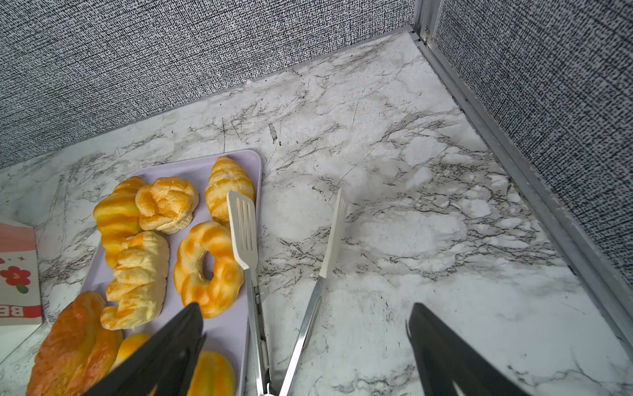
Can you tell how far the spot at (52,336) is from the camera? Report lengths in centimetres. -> approx. 26.9 cm
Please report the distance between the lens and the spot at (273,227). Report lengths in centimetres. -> approx. 31.1 cm
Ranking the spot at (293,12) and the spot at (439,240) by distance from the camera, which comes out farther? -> the spot at (293,12)
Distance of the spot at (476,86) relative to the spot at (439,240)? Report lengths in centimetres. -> approx. 28.2 cm
